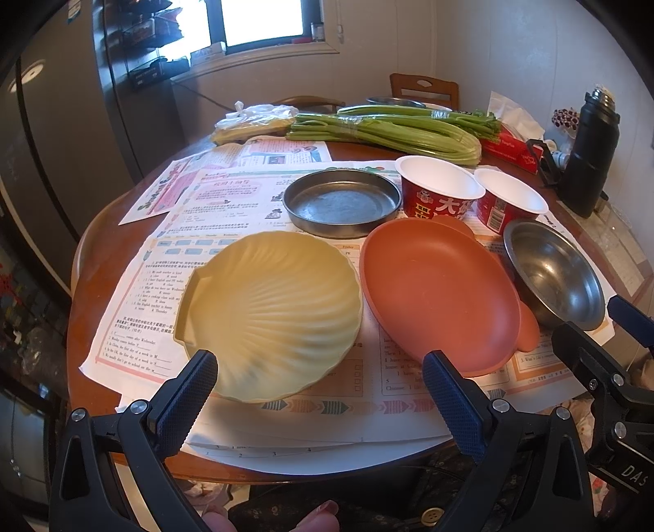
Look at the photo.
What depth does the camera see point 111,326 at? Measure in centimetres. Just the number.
19.2

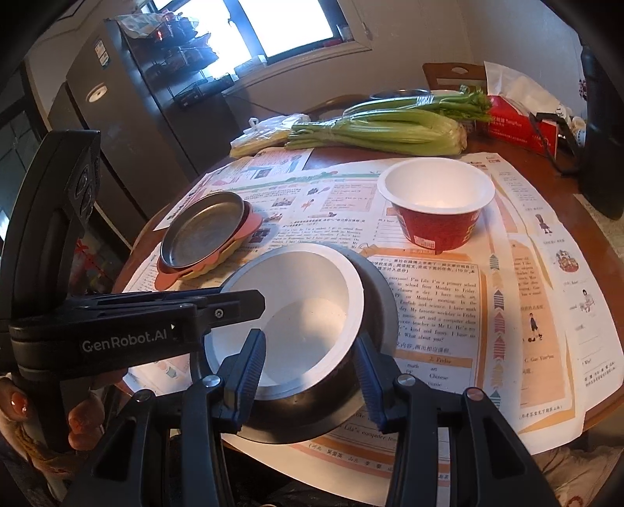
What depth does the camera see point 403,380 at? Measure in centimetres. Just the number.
7.5

